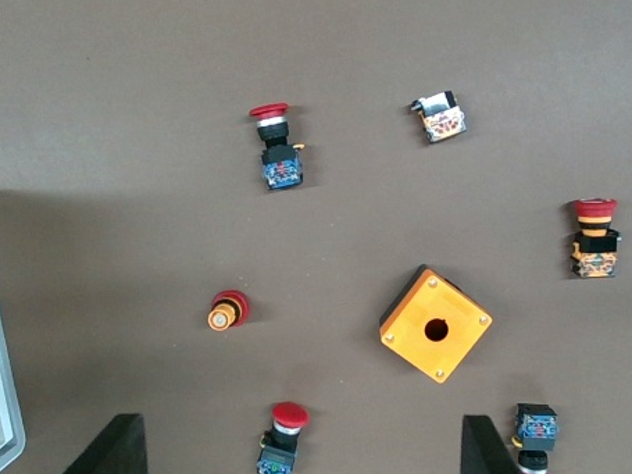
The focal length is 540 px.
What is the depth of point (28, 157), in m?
0.54
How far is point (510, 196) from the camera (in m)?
0.53
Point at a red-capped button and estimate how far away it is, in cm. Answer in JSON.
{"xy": [290, 416], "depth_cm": 54.4}
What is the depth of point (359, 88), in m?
0.52
